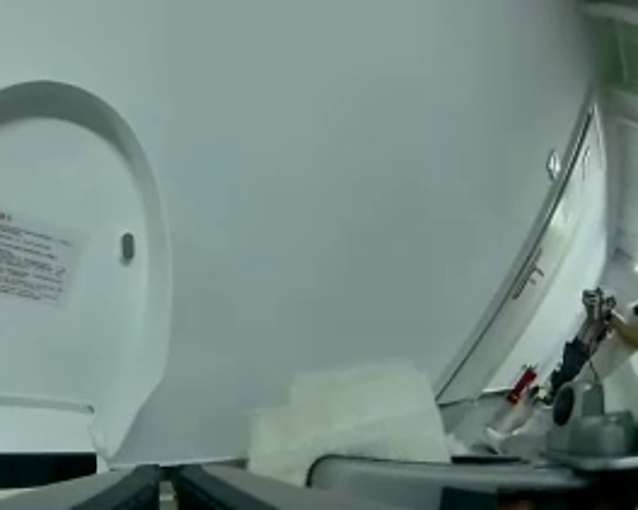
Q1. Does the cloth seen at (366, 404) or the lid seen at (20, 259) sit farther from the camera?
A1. The lid, it's more distant.

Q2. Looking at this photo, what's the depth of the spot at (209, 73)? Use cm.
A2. 60.3 centimeters, roughly.

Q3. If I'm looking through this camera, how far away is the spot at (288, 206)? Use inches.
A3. Approximately 33.2 inches.

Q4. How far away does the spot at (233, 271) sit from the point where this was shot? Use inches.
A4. It's roughly 32.0 inches from the lens.

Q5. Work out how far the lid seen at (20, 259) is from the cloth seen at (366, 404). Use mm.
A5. Straight line: 437 millimeters.

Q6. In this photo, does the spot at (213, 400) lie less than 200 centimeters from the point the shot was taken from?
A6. yep

